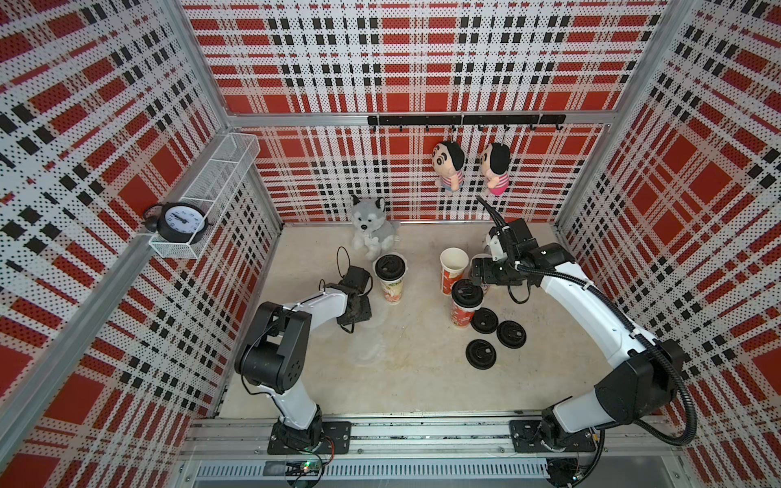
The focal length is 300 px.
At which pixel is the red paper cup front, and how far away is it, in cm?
(461, 319), 87.5 cm
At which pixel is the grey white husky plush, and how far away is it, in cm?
(374, 232), 104.0 cm
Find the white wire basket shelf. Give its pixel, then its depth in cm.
(188, 229), 65.2 cm
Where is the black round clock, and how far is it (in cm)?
(180, 223), 65.3 cm
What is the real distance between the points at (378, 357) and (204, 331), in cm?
49.1
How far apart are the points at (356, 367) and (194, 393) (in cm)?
42.1
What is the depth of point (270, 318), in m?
0.500
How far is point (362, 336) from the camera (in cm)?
92.9
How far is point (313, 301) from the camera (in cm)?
58.7
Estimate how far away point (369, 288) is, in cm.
84.6
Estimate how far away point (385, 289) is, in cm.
91.3
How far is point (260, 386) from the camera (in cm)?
51.1
